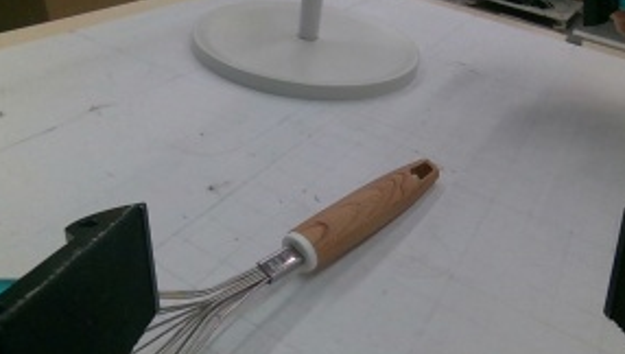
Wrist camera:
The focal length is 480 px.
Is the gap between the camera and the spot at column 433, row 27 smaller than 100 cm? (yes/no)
yes
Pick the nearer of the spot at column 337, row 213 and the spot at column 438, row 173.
spot at column 337, row 213
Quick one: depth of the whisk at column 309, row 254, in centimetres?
21.1
